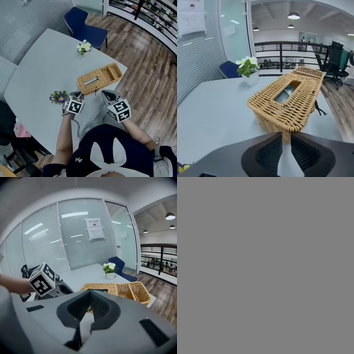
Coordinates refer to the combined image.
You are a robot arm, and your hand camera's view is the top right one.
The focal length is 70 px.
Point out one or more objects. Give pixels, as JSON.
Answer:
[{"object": "box", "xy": [287, 99]}, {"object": "small black cord", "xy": [319, 110]}]

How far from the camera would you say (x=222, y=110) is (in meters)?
0.293

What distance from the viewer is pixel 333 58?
1188 mm

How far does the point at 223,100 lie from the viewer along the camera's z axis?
1.142ft

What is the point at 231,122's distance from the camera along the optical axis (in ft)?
0.763

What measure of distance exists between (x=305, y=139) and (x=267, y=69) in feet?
8.758

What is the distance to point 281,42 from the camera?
5.829 feet

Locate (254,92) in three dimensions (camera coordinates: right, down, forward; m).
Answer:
(-0.052, 0.020, 0.348)

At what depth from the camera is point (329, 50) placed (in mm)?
1230

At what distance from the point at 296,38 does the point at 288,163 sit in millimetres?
5729

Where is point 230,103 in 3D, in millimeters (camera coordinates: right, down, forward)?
(-159, 62, 319)

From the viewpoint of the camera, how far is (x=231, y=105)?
0.302 meters

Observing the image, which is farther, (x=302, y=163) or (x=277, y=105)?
(x=277, y=105)

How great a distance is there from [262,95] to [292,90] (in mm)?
98

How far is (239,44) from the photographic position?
5.637ft

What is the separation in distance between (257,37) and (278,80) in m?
5.421

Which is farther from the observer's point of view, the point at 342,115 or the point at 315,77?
the point at 342,115

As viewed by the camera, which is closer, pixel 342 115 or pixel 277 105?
pixel 277 105
